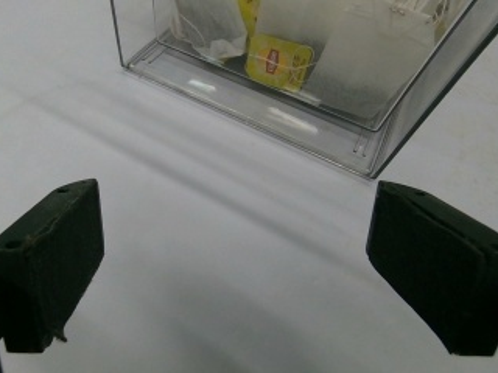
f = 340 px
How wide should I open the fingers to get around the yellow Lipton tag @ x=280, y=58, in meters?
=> 0.031 m
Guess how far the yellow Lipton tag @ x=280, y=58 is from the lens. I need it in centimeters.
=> 17.3 cm
